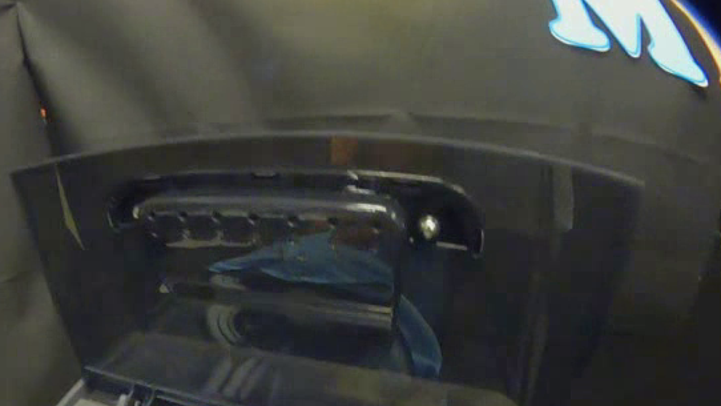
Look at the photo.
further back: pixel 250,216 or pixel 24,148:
Pixel 24,148.
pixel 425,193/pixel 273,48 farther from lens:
Pixel 273,48.
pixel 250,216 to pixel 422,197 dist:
83 millimeters.
